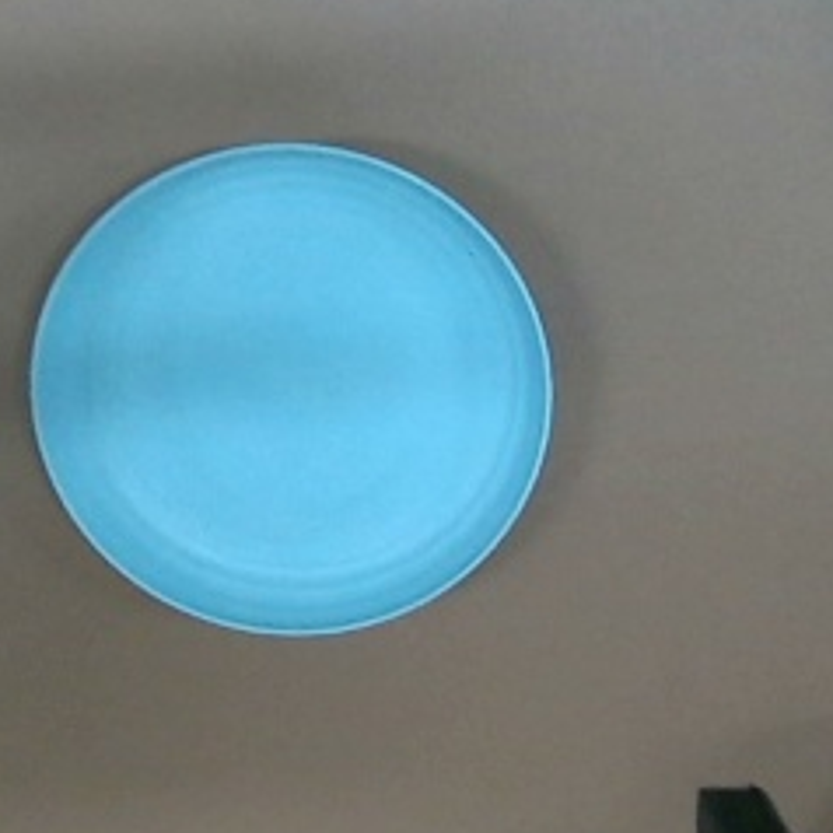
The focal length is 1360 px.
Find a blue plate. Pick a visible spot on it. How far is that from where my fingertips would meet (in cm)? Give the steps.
Where the fingertips would meet: at (304, 810), depth: about 16.4 cm
Blue plate: at (288, 383), depth: about 53.9 cm
Ahead = object depth - fingertip depth = 53.9 - 16.4 = 37.5 cm
Right of the fingertips: about -3.1 cm
Down from the fingertips: about -3.4 cm
Straight-line distance = sqrt(ahead^2 + right^2 + down^2) = sqrt(37.5^2 + (-3.1)^2 + (-3.4)^2) = 37.8 cm
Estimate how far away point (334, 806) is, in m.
0.591
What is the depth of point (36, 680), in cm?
57.5
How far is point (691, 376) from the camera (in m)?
0.537
